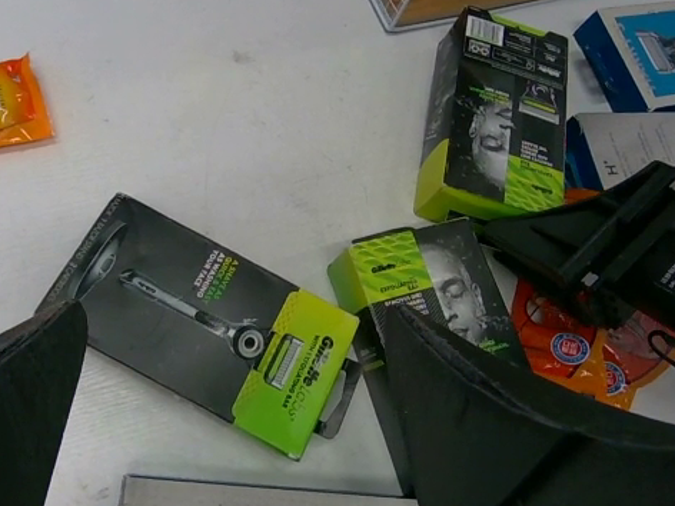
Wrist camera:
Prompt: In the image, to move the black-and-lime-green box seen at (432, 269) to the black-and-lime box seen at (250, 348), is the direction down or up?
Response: down

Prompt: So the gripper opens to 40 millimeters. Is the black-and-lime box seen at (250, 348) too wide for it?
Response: yes

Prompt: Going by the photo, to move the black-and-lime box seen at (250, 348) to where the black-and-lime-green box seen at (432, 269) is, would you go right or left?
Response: right

